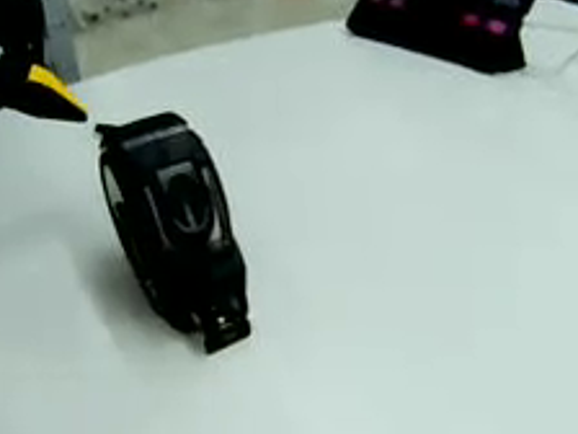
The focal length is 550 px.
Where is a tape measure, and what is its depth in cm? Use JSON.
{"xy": [174, 220], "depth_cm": 23.2}
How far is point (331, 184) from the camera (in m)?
0.346
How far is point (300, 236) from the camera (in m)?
0.308
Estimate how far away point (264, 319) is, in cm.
25.9
